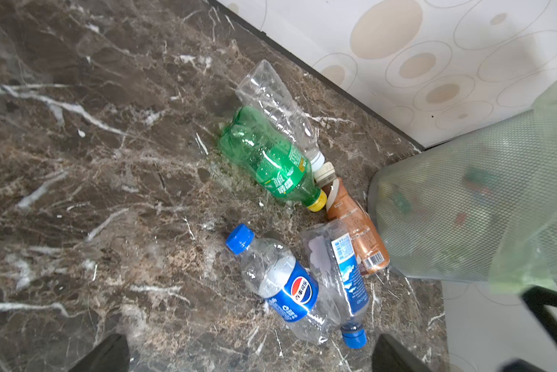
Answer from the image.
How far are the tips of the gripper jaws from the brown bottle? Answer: 30.3 centimetres
